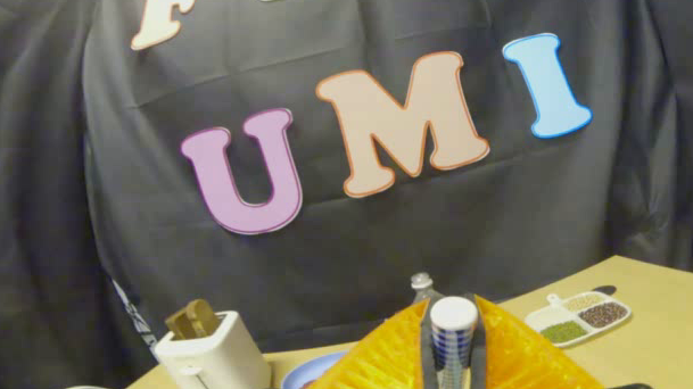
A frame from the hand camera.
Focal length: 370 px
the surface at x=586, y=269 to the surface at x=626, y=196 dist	252 mm
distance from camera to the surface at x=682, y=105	698 mm
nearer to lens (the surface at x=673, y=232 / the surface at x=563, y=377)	the surface at x=563, y=377
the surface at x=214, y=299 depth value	949 mm
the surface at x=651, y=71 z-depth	727 mm
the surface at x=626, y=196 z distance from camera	774 mm
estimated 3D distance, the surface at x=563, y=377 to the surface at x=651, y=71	1114 mm
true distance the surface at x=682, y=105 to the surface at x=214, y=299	1457 mm
